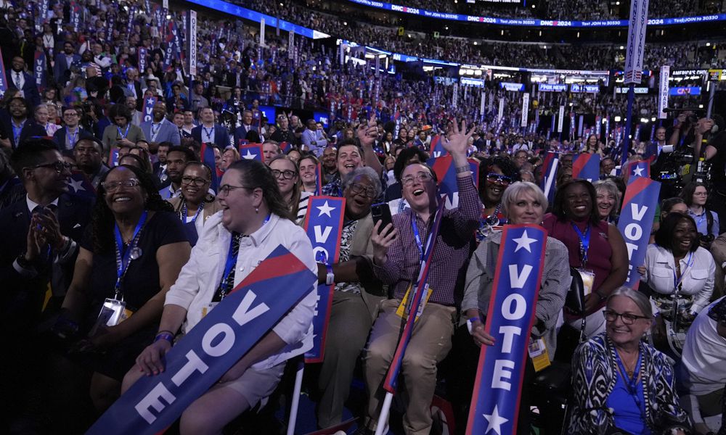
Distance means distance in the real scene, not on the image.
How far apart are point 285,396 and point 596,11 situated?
57329mm

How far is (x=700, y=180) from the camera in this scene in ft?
22.9

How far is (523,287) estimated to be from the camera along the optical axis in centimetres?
259

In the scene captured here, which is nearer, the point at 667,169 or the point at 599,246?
the point at 599,246

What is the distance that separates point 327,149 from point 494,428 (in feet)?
14.8

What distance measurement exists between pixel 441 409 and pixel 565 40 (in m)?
57.5

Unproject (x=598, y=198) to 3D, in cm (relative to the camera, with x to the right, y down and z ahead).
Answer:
(202, -17, 434)

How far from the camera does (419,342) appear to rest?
2963 mm

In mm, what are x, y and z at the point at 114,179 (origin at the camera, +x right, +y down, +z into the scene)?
(-1416, -217, 2877)

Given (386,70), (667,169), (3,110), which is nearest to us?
(3,110)

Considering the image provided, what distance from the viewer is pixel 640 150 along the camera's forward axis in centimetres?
1470

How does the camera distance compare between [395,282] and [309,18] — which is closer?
[395,282]

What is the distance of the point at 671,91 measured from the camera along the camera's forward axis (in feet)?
135

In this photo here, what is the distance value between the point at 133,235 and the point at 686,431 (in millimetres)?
2967

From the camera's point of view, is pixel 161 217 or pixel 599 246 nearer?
pixel 161 217

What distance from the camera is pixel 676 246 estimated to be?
415 cm

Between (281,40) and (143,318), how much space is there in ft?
95.9

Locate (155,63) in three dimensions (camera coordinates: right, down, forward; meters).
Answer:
(-5.20, -3.85, 12.62)

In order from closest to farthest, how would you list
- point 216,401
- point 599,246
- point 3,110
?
point 216,401
point 599,246
point 3,110

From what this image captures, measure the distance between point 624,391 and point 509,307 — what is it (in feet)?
2.19

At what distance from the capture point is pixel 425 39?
50.0m

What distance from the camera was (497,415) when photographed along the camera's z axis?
2484mm

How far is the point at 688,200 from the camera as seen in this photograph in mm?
5543
